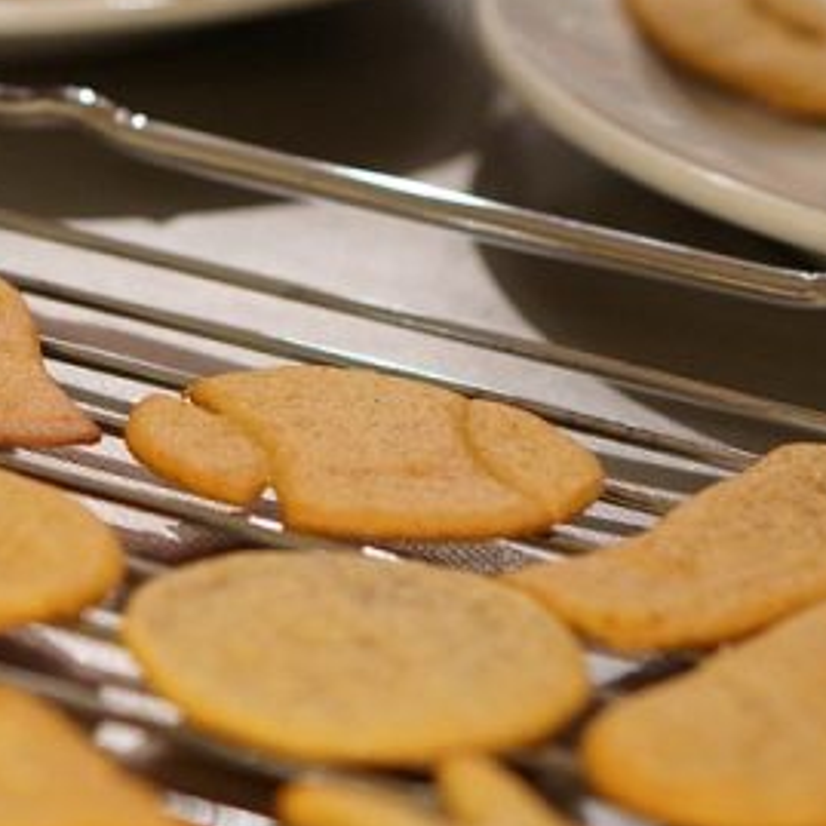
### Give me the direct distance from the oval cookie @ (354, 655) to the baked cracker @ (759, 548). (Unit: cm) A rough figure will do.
Straight line: 7 cm.

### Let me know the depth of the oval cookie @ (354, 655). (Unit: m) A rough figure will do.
Roughly 0.57 m.

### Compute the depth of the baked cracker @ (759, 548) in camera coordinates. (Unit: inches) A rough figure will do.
24 in.

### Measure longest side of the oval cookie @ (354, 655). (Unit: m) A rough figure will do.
close to 0.06 m

